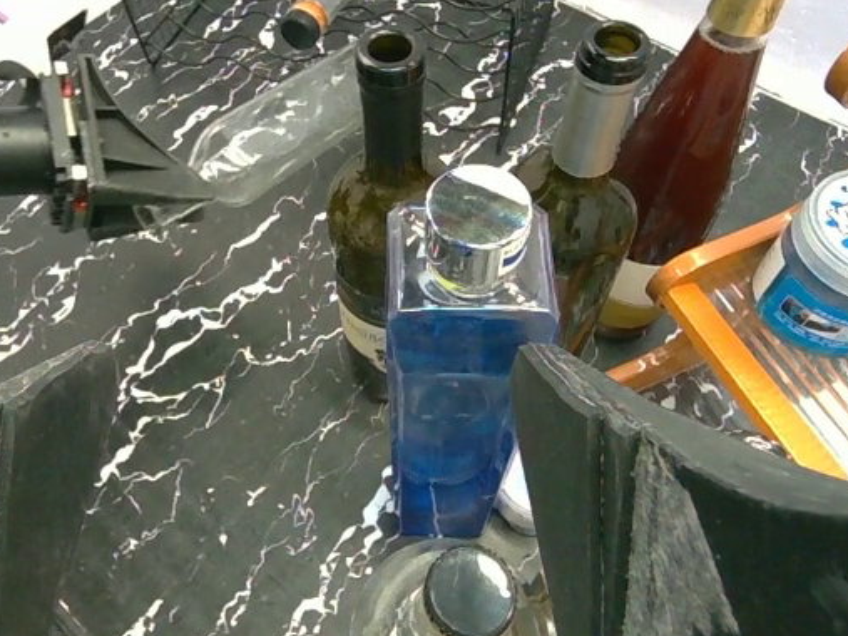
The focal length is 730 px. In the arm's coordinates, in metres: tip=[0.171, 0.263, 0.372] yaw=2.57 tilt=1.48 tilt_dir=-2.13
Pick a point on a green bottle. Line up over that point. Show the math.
Green bottle: at (566, 173)
Spot straight below the gripper: (379, 605)
Error right in the image ≈ 0.101 m
Error up in the image ≈ 0.168 m
Image right, in the arm's axes = (cos(yaw), sin(yaw)) = (cos(2.57), sin(2.57)) = (-0.841, 0.541)
Image up, in the arm's axes = (-sin(yaw), cos(yaw)) = (-0.541, -0.841)
Move = error right * image right + error up * image up = 0.101 * (-0.841, 0.541) + 0.168 * (-0.541, -0.841) = (-0.176, -0.087) m
Target = tip + move = (0.171, 0.263) + (-0.176, -0.087) = (-0.005, 0.176) m
Distance to move = sqrt((-0.176)^2 + (-0.087)^2) = 0.196 m
Already lined up (within 0.02 m)? 0.196 >= 0.02, so no
